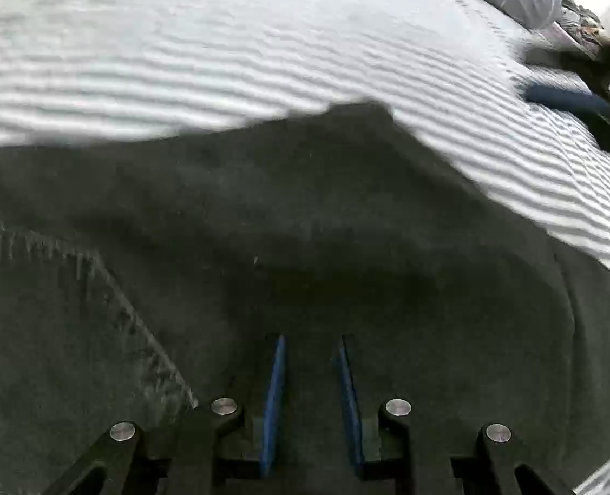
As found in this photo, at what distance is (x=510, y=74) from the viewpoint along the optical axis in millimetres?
354

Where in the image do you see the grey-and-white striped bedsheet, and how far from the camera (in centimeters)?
(198,52), 18.7 centimeters

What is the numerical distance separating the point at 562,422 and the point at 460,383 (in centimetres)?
10.4

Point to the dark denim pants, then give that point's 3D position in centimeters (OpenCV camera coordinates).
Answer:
(253, 236), at (-2.3, -0.5, 14.4)

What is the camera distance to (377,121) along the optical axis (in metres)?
0.195

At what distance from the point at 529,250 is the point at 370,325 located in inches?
5.39

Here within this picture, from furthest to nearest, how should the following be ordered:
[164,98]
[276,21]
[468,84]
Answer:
[468,84] > [276,21] > [164,98]

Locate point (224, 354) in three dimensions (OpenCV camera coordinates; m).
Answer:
(-0.030, 0.039, 0.117)

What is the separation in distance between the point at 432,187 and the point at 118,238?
16.9 centimetres

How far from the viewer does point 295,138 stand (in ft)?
0.568

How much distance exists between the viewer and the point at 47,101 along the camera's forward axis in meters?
0.140

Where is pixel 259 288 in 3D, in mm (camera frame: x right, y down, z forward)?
(-19, 17, 136)

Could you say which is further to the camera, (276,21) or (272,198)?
(276,21)

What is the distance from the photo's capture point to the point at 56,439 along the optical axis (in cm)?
7.8

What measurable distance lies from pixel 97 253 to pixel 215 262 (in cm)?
5.3

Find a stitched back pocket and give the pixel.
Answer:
(52,323)

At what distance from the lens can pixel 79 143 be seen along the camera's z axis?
0.441 feet

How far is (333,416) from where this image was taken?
0.117 meters

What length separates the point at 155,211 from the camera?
13.8cm

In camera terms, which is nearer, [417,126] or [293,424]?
[293,424]
